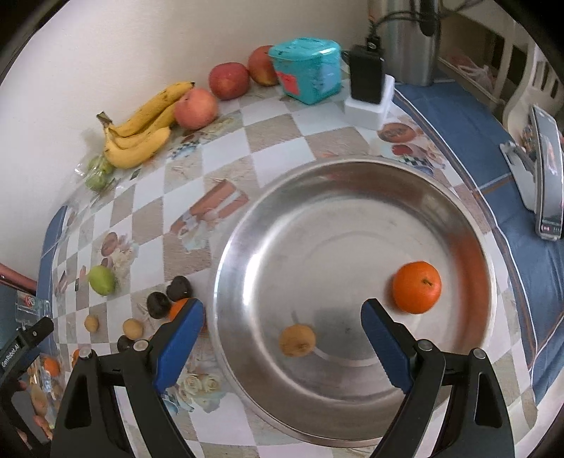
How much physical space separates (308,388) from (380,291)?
9.8 cm

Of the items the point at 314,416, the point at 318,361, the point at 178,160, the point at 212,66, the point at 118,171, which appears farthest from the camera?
the point at 118,171

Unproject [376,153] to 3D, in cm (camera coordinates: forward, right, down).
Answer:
(20.6, 10.5, -9.7)

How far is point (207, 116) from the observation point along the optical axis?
274 millimetres

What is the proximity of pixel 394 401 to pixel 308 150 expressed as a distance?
10.20 inches

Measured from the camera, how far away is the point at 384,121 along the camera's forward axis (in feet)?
0.692

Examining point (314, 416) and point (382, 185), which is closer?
point (314, 416)

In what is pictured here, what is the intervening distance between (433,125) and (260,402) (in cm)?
35.5

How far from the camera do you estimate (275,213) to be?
18.9cm

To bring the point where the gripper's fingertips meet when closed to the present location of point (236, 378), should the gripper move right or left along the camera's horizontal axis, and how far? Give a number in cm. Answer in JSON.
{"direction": "left", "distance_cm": 3.3}

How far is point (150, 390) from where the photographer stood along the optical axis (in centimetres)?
4.5

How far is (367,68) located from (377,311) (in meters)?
0.225

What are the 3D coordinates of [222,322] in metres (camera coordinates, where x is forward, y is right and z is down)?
(0.155, -0.045, 0.062)

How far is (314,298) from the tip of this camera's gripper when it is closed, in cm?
5.1

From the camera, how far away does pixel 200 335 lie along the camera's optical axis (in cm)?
18.3

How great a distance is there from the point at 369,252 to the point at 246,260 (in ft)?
0.346

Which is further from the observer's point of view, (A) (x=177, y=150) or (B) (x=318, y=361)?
(A) (x=177, y=150)

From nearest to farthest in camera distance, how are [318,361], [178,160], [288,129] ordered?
[318,361]
[288,129]
[178,160]

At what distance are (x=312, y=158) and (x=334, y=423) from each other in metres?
0.248

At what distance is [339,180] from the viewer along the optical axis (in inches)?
7.23

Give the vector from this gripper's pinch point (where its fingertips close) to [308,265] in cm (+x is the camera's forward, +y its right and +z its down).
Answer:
(5.3, 2.3, -1.7)

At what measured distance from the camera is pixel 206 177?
0.249 meters

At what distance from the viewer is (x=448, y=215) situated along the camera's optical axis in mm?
143

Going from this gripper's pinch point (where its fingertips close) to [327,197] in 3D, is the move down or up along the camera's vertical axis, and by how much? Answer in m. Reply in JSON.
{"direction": "up", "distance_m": 0.078}

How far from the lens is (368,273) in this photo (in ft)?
0.550

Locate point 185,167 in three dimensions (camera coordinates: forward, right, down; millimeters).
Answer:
(268, -133, -104)

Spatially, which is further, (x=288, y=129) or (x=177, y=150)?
(x=177, y=150)
